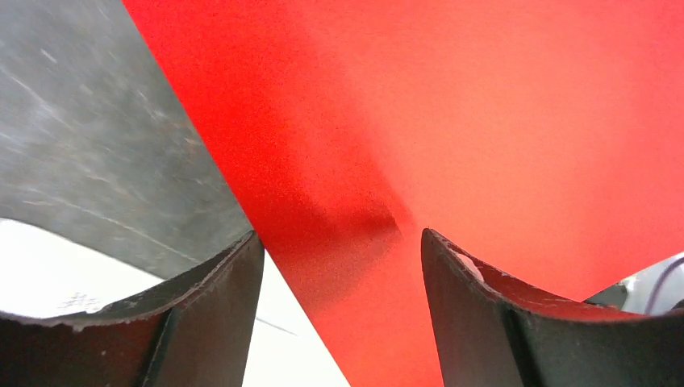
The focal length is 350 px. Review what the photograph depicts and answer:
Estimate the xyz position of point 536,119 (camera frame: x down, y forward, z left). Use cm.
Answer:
(-3.2, 14.8, -8.1)

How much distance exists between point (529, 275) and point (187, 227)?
0.209m

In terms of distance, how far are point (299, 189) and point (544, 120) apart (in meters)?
0.109

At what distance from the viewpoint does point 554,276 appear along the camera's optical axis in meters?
0.172

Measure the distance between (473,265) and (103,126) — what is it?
0.763ft

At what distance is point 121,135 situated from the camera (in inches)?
8.73

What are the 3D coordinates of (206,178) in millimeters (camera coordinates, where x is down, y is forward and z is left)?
(-11, 244, 99)

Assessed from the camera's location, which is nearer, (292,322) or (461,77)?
(461,77)

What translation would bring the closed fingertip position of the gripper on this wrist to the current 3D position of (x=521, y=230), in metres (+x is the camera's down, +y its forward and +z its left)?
(-0.002, 0.011, -0.082)

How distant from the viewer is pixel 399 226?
0.472 ft

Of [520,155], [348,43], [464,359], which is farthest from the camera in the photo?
[520,155]

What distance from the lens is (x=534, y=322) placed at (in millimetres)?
60

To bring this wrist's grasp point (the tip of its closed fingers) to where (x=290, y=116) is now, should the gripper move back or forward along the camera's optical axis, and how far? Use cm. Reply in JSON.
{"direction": "back", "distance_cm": 2.6}

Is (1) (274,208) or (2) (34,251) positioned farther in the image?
(2) (34,251)

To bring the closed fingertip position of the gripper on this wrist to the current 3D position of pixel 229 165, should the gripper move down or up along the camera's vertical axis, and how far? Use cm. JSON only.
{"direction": "up", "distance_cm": 2.9}

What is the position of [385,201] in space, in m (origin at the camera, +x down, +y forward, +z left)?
(0.003, 0.140, -0.015)

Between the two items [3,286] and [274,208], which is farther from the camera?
[3,286]

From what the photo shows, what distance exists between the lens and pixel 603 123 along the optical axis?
0.158 metres

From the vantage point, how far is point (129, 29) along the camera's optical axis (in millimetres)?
229

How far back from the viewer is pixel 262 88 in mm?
119

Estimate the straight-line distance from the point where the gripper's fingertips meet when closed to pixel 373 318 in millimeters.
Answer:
39

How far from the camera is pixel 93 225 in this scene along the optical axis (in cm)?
21.1

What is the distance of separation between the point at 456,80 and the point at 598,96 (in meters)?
0.073

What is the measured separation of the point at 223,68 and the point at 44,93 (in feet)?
0.547

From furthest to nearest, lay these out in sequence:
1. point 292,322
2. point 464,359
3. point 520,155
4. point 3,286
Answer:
point 292,322 → point 3,286 → point 520,155 → point 464,359

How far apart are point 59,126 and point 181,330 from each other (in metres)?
0.206

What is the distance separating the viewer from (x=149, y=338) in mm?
61
